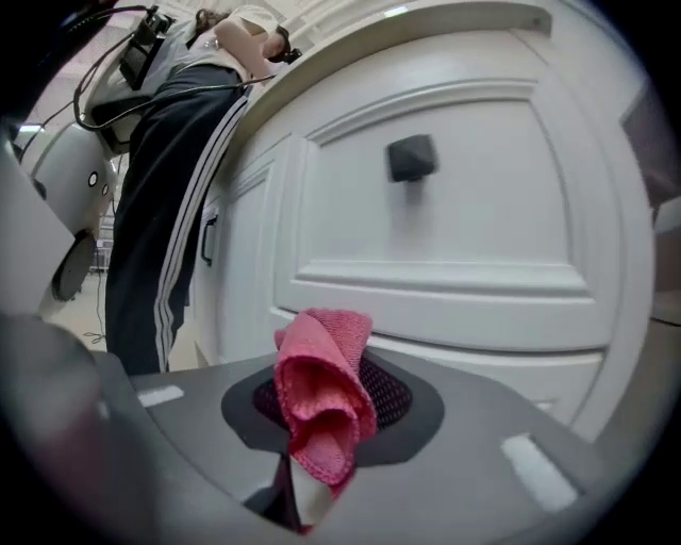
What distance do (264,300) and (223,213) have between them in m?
0.264

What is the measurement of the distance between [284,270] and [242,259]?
12.0 cm

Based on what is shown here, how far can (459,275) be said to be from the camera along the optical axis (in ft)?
0.273

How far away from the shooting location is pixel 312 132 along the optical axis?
15.0 centimetres

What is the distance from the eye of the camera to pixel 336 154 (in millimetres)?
133

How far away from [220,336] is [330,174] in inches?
15.77

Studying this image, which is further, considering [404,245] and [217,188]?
[217,188]

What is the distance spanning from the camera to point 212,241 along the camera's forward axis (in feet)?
1.156

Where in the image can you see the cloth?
(320, 398)

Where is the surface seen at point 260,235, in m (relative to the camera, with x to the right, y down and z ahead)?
(-0.105, -0.044, 0.197)

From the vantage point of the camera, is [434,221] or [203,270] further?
[203,270]

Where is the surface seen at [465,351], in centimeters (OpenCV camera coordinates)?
(8.0, 5.3, 8.0)

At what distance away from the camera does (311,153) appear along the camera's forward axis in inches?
5.91

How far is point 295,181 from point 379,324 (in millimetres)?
164

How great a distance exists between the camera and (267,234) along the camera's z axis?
0.615 feet

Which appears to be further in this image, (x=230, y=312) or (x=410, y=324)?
(x=230, y=312)

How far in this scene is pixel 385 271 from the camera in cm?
10.9

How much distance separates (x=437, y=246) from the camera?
0.091 meters
